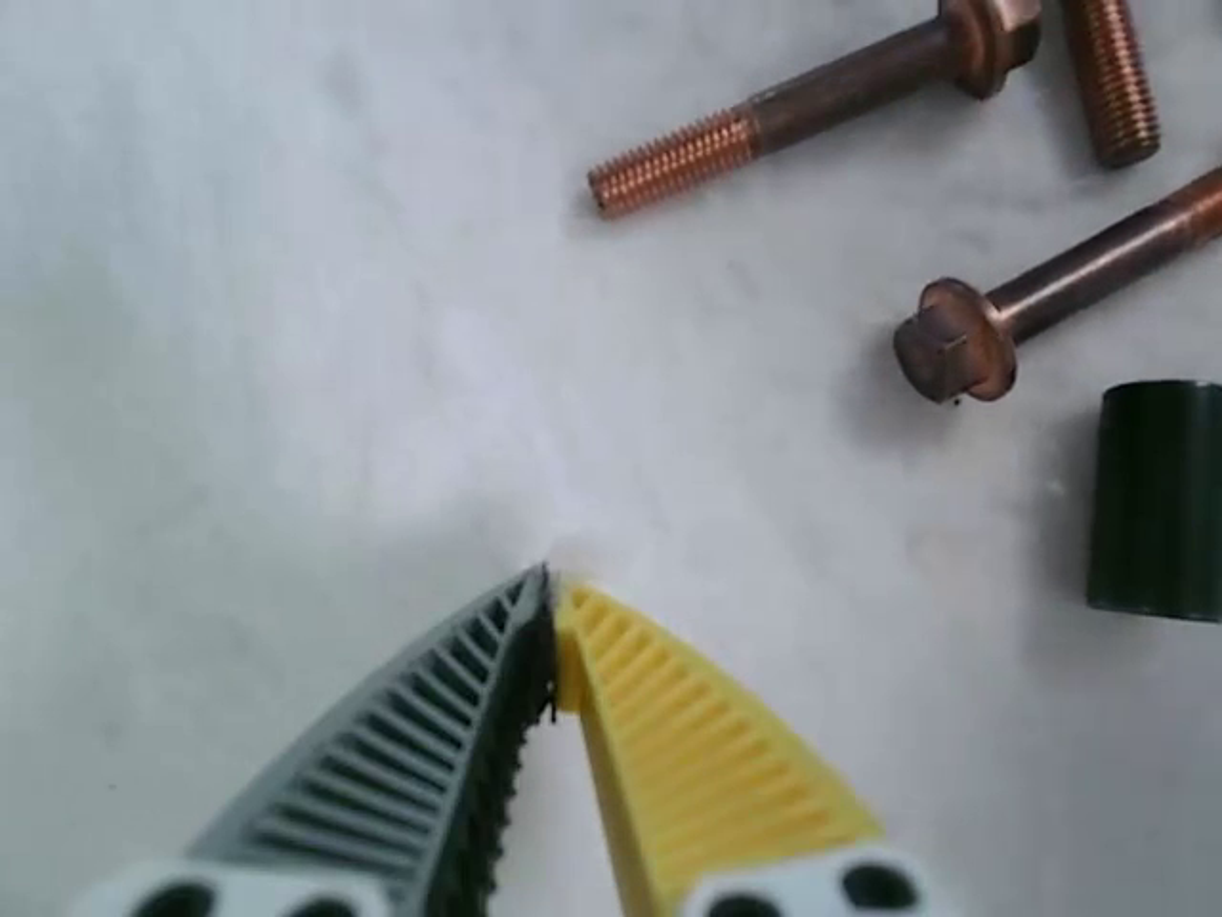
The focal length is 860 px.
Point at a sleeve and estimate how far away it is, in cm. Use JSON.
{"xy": [1154, 497], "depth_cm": 12.0}
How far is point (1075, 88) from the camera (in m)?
0.14
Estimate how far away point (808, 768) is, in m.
0.09
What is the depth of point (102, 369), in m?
0.14
